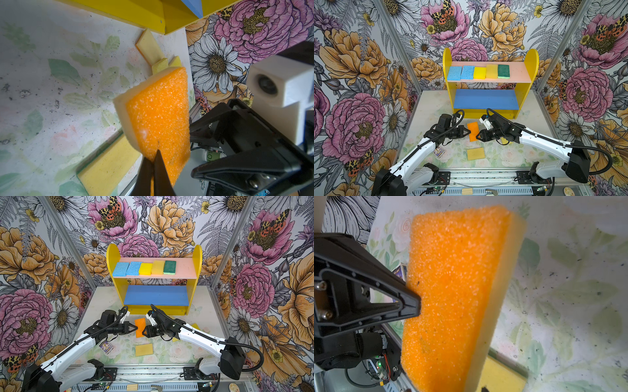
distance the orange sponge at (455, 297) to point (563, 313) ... 18cm.
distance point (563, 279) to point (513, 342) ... 10cm.
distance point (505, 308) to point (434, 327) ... 17cm.
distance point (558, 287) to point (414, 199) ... 37cm.
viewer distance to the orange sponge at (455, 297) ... 8cm.
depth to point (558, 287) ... 22cm.
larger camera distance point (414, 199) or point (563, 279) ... Point (414, 199).
